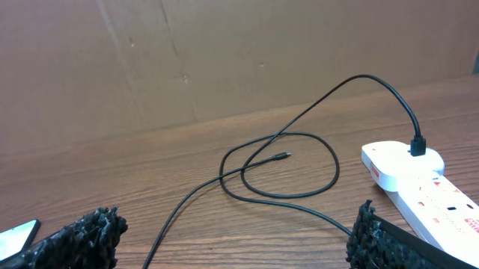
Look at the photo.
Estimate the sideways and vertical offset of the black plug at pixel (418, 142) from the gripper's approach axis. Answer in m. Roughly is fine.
0.20 m to the right, 0.05 m down.
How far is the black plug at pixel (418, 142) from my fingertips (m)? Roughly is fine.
0.27 m.
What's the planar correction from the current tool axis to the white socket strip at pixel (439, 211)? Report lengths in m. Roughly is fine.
0.20 m to the right, 0.10 m down.
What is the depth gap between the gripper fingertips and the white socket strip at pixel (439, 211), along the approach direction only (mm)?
118 mm.
